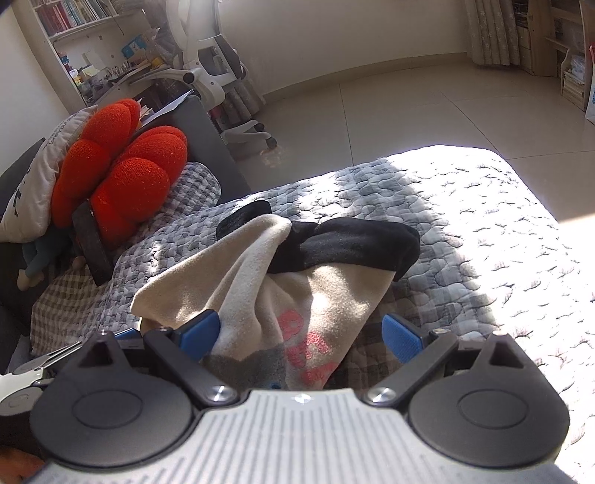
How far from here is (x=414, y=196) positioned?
283 millimetres

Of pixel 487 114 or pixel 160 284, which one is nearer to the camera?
pixel 160 284

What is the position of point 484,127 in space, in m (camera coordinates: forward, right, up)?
(0.923, 0.803, 0.520)

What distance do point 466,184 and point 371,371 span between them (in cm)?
22.5

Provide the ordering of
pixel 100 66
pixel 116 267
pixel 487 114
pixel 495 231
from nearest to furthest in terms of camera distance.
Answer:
pixel 495 231, pixel 116 267, pixel 487 114, pixel 100 66

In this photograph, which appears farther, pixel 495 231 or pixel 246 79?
pixel 246 79

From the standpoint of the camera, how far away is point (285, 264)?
178 mm

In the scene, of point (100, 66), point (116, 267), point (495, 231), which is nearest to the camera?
point (495, 231)

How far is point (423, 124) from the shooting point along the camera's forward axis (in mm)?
1080

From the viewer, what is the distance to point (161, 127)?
571 millimetres

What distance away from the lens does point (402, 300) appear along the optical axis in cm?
21.3

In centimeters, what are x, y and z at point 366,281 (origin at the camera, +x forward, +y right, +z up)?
(16.9, 4.1, -2.1)

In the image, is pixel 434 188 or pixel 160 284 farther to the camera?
pixel 434 188

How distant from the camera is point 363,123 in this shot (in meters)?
1.24

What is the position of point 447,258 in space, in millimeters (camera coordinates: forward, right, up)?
(220, 130, -9)

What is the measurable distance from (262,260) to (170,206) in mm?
485

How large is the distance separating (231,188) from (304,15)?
153.7 centimetres

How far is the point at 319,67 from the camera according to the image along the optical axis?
67.65 inches

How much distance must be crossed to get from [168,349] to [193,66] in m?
1.23

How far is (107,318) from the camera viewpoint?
347 millimetres

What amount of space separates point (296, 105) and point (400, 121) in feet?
2.68

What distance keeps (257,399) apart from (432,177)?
1.011 ft

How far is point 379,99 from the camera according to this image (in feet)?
4.52
